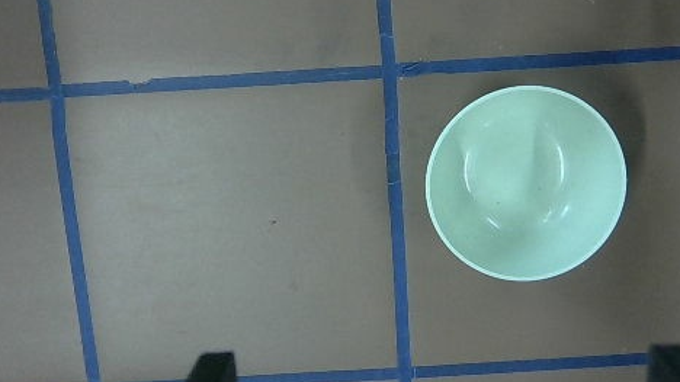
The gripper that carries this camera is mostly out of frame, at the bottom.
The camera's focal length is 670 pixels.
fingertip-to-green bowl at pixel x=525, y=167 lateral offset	3.5 in to the right
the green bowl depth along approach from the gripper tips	13.5 in
